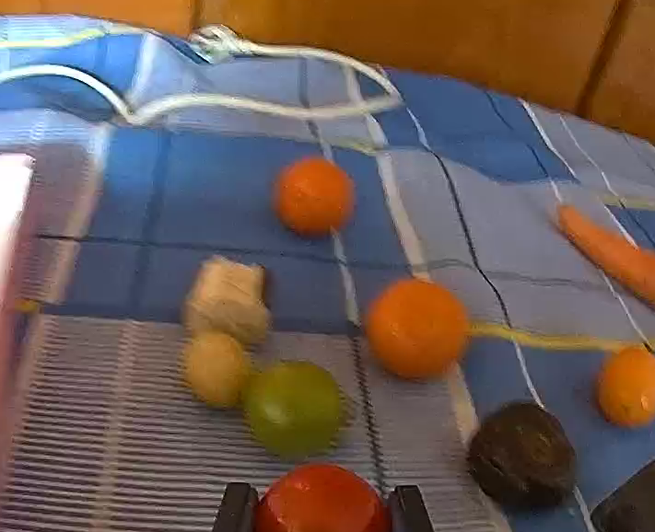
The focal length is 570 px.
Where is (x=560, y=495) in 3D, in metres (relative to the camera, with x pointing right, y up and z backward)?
(0.084, -0.079, -0.177)

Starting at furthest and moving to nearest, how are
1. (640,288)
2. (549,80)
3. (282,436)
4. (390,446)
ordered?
(549,80) → (640,288) → (390,446) → (282,436)

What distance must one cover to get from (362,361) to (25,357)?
5.37 inches

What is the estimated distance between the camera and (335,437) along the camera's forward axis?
183 mm

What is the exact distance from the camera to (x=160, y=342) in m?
0.216

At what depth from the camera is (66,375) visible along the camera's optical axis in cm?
19.3

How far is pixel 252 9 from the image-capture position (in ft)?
1.484

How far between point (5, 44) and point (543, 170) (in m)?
0.447

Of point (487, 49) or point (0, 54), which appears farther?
point (487, 49)

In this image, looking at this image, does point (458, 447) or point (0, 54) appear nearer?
point (458, 447)

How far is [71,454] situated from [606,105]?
0.595 m

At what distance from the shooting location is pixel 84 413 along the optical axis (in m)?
0.182

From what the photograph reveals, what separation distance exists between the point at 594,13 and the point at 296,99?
1.066ft

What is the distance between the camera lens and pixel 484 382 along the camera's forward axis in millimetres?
233

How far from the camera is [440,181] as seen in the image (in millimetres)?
344

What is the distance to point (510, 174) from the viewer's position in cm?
38.9

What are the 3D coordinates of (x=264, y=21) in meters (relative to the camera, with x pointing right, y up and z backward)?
(-0.053, 0.216, -0.461)
